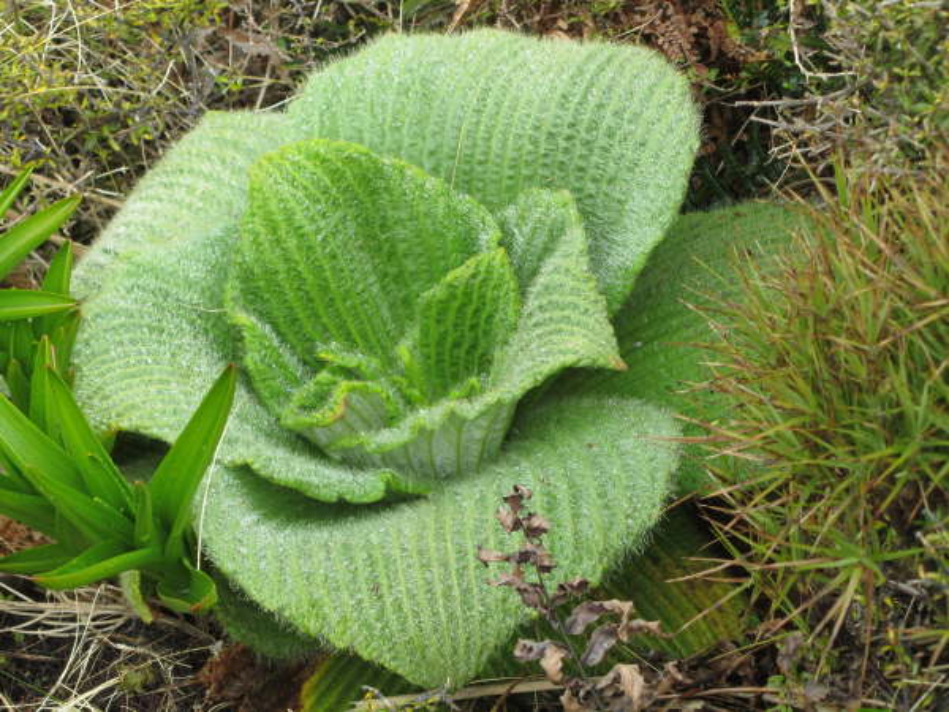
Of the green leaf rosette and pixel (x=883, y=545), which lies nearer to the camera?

pixel (x=883, y=545)

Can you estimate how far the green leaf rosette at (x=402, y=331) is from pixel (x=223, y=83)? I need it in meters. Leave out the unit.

0.414

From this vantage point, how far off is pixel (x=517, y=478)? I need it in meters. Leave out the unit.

1.055

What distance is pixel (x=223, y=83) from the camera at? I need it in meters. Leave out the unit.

1.476

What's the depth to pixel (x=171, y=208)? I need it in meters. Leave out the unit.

1.222

